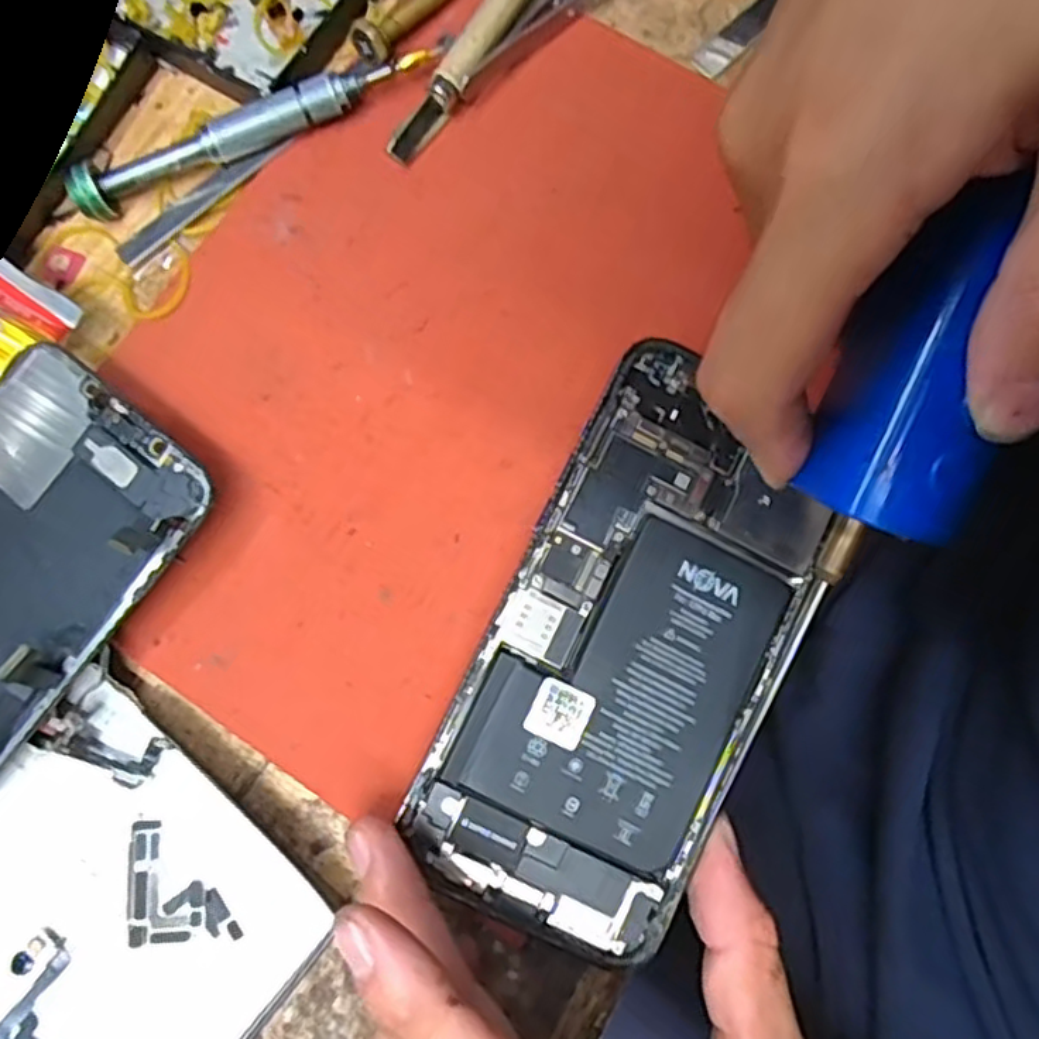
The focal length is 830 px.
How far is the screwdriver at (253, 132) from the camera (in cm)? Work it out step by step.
Opposite edges: (65, 195), (436, 57)
Actual span across the view ≈ 12.6 cm
Span in pixels = √((436 − 65)² + (195 − 57)²) = 396 px
Depth = focal length × actual span / span in pixels = 830 × 12.6 / 396 = 26.4 cm
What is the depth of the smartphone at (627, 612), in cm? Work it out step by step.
Opposite edges: (695, 357), (436, 882)
Actual span across the view ≈ 16.1 cm
Span in pixels = √((695 − 436)² + (882 − 357)²) = 585 px
Depth = focal length × actual span / span in pixels = 830 × 16.1 / 585 = 22.8 cm
